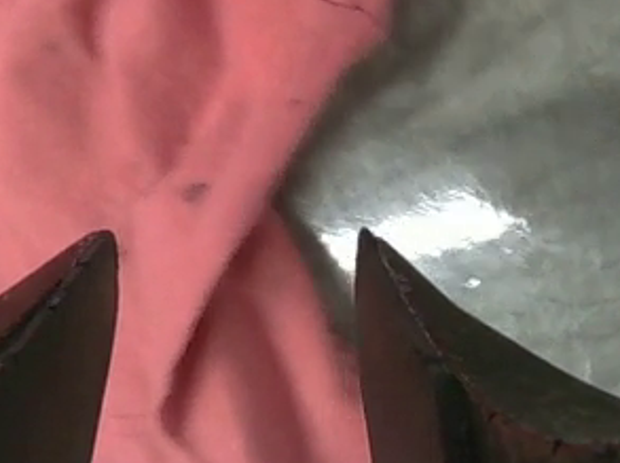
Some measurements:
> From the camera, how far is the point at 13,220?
24.4 cm
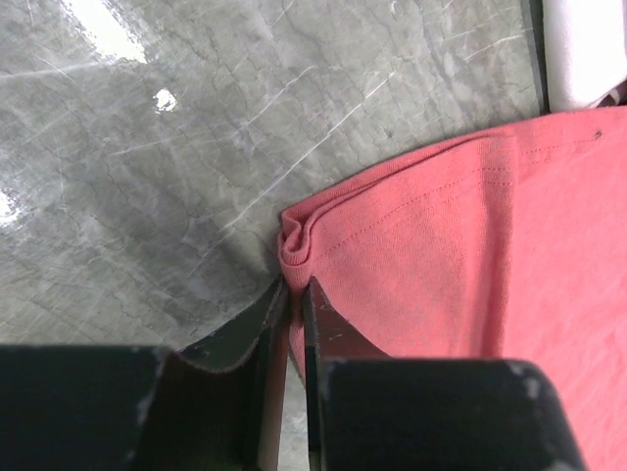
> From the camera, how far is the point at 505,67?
17.3 cm
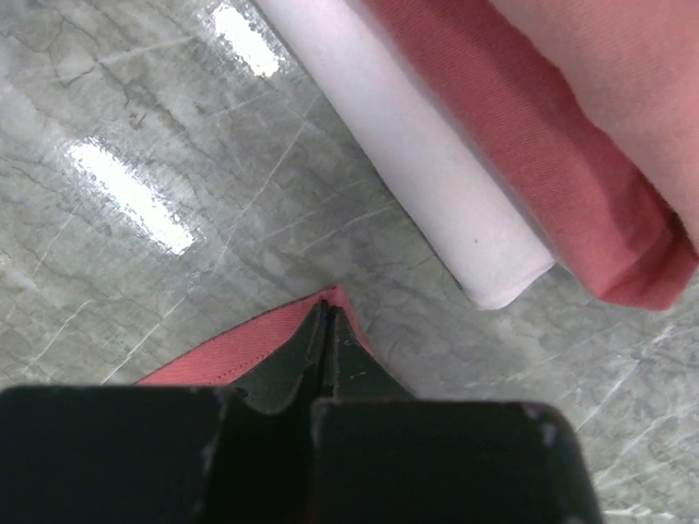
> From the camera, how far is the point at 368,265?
15.2 cm
